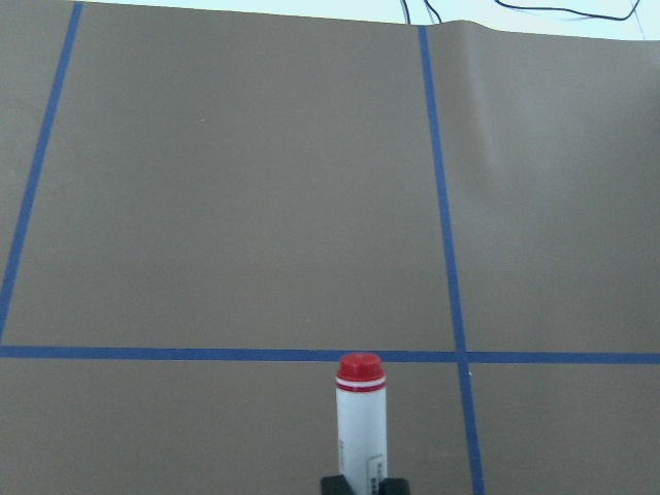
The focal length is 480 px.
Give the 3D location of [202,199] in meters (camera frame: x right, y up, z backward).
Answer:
(-0.147, 0.058, -0.551)

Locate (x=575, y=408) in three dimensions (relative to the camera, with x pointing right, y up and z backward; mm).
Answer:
(234, -152, -455)

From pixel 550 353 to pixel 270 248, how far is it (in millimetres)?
309

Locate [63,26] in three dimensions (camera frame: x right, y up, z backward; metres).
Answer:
(-0.346, 0.290, -0.619)

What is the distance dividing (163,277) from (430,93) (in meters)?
0.405

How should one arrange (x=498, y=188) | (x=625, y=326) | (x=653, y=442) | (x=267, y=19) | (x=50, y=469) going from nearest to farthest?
(x=50, y=469) → (x=653, y=442) → (x=625, y=326) → (x=498, y=188) → (x=267, y=19)

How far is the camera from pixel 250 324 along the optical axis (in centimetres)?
47.2

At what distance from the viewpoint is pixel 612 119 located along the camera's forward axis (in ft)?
2.141

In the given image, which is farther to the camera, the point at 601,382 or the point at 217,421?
the point at 601,382

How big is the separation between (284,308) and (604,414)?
325mm

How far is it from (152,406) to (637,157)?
674 millimetres

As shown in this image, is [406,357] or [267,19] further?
[267,19]

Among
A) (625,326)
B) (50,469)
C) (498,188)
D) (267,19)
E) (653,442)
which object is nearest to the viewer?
(50,469)

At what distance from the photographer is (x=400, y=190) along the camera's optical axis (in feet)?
1.924

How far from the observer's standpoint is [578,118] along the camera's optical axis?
25.63 inches

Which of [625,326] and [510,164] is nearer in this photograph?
[625,326]

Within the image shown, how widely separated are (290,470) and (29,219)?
37.9 cm

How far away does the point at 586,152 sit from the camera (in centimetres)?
64.7

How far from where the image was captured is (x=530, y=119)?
0.644 meters

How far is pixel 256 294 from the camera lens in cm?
49.0

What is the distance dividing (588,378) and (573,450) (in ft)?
0.247

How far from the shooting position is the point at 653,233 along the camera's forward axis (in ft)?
1.914

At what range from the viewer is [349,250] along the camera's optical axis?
531mm
